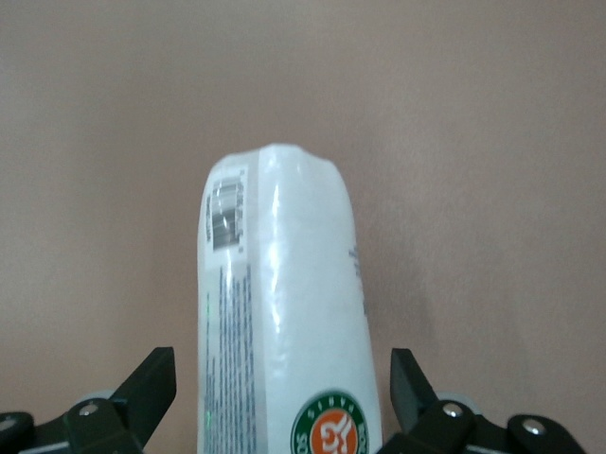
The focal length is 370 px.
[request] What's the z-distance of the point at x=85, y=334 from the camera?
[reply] Around 225 millimetres
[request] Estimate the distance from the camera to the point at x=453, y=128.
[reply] Around 218 millimetres
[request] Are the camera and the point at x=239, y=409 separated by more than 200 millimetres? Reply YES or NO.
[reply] NO
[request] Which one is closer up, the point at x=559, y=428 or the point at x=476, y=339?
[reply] The point at x=559, y=428
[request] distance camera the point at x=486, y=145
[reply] Around 210 millimetres
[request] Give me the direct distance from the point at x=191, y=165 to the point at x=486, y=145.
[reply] Around 185 millimetres
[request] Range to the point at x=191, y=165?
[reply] Around 249 millimetres
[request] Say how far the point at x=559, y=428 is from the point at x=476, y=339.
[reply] Around 86 millimetres
